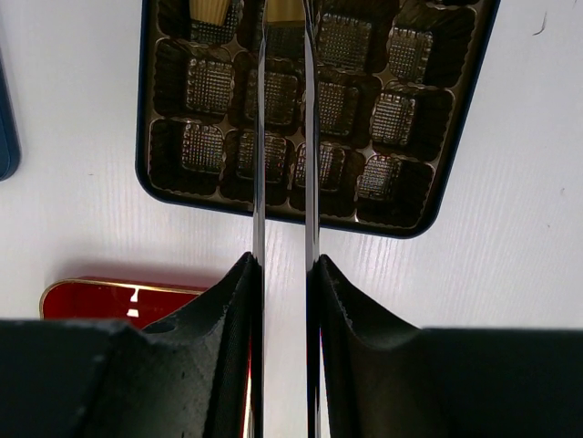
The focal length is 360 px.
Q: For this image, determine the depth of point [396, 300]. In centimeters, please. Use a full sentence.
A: From the lens, point [396, 300] is about 29.6 centimeters away.
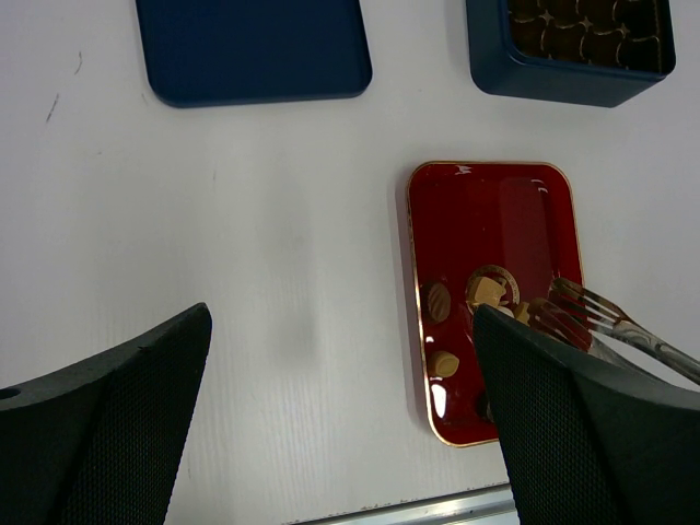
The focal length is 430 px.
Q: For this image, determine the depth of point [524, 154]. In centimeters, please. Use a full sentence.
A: From the lens, point [524, 154] is about 41.4 centimeters away.
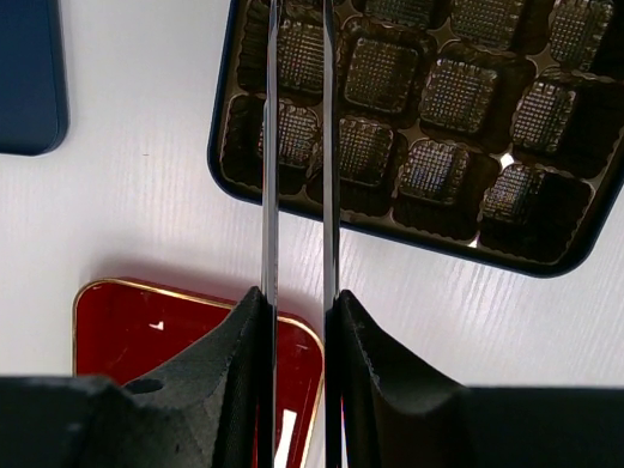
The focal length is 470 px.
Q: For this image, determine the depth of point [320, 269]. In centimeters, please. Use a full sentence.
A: From the lens, point [320, 269] is about 29.0 centimeters away.
